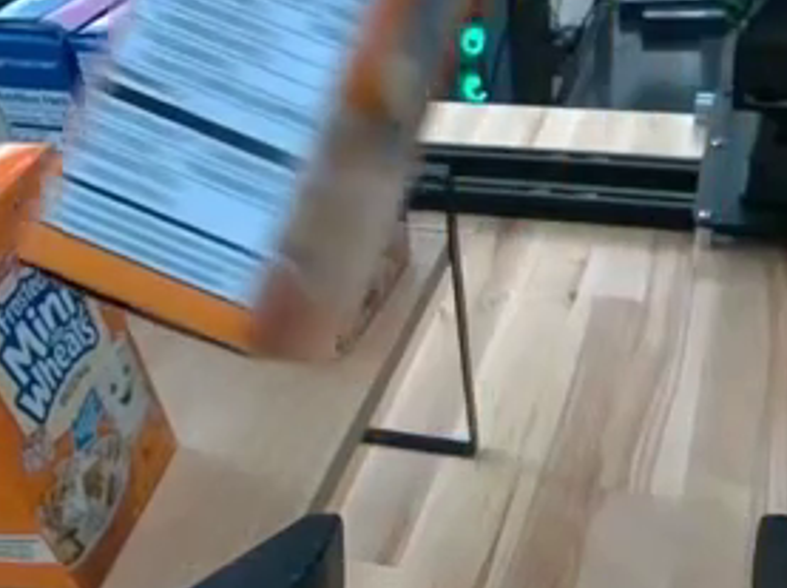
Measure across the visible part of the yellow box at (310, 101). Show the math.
Actual size: about 5.7 cm
Edges: (122, 24), (414, 144)
Size in pixels = sqrt((414 - 122)^2 + (144 - 24)^2) = 316 px
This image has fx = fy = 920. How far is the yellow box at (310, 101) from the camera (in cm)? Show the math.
Distance from the camera = focal length * actual size / size in pixels = 920 * 5.7 / 316 = 16.6 cm
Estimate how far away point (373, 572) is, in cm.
47.2
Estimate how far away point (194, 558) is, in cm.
29.7
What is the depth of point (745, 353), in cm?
57.3
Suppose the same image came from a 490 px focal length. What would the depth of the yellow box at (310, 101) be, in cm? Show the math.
Distance from the camera = focal length * actual size / size in pixels = 490 * 5.7 / 316 = 8.8 cm
